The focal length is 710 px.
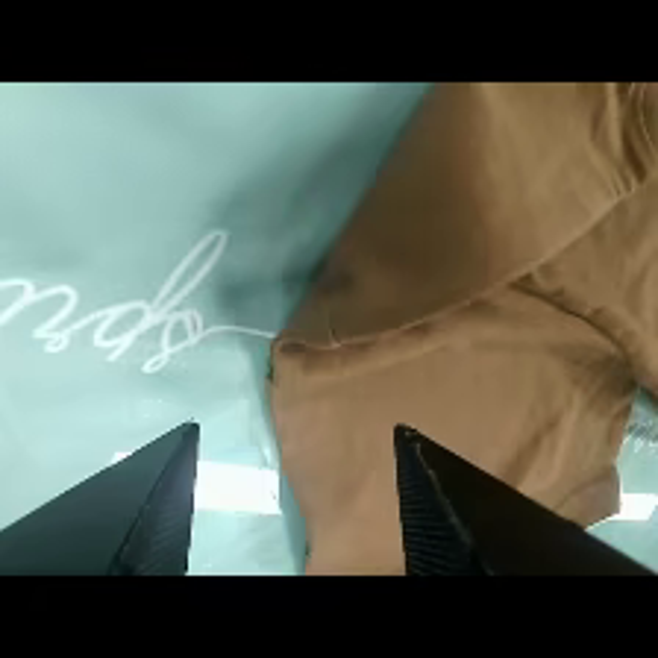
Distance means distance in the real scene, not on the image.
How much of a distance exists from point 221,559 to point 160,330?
0.316ft

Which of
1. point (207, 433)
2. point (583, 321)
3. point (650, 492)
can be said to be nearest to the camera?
point (207, 433)

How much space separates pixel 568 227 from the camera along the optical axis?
0.866 ft

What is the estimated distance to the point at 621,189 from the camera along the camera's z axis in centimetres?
27.3

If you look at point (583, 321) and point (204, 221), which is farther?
point (583, 321)

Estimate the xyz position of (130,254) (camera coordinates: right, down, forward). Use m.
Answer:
(-0.045, -0.022, 0.182)

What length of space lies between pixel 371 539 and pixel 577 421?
0.117 meters

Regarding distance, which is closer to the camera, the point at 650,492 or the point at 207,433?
the point at 207,433

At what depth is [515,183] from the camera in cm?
24.1

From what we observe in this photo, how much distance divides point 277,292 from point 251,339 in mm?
16

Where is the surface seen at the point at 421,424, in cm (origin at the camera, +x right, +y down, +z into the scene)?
(4.4, 3.2, 27.0)

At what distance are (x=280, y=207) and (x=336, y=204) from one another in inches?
0.73

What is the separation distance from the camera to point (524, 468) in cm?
32.3

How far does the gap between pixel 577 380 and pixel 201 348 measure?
188 mm

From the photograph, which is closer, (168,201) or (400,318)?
(168,201)

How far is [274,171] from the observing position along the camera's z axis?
0.193 m

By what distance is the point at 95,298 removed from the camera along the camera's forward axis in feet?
0.598

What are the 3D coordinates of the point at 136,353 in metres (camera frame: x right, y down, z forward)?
(-0.047, 0.004, 0.195)

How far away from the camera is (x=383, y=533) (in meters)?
0.288

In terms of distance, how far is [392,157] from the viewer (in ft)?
0.690

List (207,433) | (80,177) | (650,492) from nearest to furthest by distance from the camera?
(80,177)
(207,433)
(650,492)

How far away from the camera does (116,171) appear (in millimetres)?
171

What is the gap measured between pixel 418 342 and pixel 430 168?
0.063m
